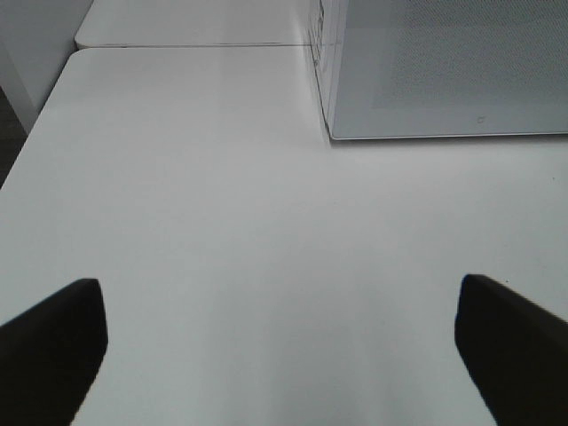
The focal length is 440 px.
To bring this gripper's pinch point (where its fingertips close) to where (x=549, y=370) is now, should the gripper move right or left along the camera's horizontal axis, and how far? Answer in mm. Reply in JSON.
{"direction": "right", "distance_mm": 51}

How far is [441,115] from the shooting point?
505 millimetres

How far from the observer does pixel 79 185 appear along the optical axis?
1.574 feet

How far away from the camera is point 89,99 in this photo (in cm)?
58.6

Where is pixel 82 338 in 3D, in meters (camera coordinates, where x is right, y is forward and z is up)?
(-0.048, 0.107, -0.035)

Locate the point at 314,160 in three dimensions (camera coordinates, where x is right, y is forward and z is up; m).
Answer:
(0.037, 0.508, 0.039)

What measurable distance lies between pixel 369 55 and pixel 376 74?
1.02 inches

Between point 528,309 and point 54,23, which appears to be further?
point 54,23

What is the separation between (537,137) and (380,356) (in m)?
0.355

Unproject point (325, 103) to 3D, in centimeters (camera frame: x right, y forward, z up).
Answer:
(5.1, 52.3, 10.8)

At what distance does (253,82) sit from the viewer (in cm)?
61.2

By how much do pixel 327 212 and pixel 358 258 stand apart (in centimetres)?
6.3

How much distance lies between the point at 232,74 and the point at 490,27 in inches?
13.21

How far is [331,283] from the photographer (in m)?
0.397

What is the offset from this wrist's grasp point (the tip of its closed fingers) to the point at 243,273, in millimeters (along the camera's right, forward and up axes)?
(-36, 282, -42)

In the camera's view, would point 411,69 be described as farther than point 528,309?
Yes

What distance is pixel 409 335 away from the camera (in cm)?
36.5

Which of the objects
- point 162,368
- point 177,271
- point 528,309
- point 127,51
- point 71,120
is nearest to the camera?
point 528,309

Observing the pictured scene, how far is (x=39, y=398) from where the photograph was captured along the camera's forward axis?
0.090 meters

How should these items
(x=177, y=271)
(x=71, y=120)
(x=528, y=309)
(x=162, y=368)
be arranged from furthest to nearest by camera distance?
(x=71, y=120), (x=177, y=271), (x=162, y=368), (x=528, y=309)

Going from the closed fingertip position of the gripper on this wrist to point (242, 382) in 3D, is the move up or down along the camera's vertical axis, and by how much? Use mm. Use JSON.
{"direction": "down", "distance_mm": 113}

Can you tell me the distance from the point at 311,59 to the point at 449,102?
236 millimetres

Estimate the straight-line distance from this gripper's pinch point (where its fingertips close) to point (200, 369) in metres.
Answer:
0.254

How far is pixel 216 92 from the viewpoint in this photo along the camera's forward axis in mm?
596

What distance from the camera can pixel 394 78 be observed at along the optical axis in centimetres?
46.1

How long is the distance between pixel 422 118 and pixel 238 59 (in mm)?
295

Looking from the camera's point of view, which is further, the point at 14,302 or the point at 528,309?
the point at 14,302
